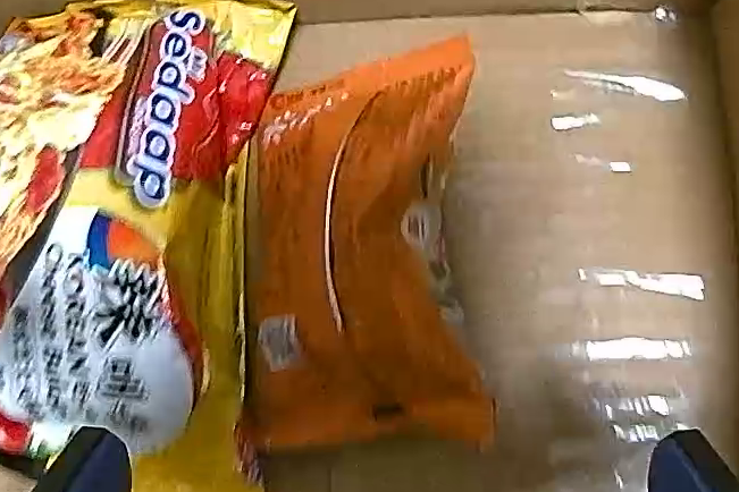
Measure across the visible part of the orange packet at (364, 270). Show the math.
Physical span ~ 9.9 cm
Edges: (352, 70), (374, 436)
Span in the image = sqrt((374 - 352)**2 + (436 - 70)**2) = 367 px
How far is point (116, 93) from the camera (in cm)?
19.1
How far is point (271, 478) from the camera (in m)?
0.187
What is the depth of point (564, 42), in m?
0.203
